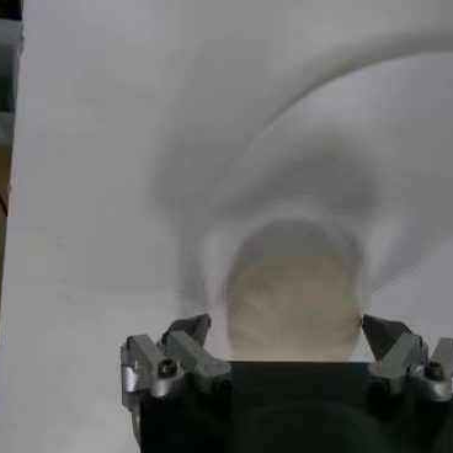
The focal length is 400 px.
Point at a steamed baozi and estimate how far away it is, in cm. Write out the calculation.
Pixel: (292, 294)
Edges: (224, 290), (357, 290)
Size in the image = 357 - 224 = 133 px
Actual size ~ 8.3 cm
Depth = focal length * actual size / size in the image = 400 * 8.3 / 133 = 25.0 cm
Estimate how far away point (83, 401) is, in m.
0.265
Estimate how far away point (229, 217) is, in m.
0.238
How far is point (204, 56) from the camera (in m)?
0.250
